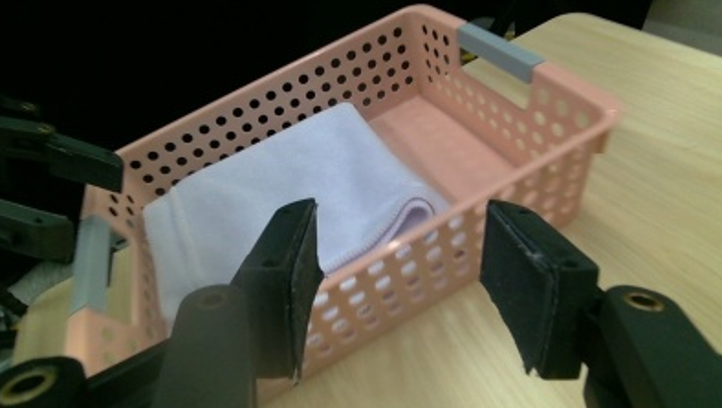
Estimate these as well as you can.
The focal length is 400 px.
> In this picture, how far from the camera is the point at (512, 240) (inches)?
About 3.3 in.
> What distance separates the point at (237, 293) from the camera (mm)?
About 68 mm.
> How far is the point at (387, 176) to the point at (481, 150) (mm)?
About 88 mm.
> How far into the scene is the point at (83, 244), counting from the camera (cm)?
About 24.2 cm.
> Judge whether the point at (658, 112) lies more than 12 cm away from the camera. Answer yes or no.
Yes.
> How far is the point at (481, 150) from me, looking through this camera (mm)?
About 315 mm.
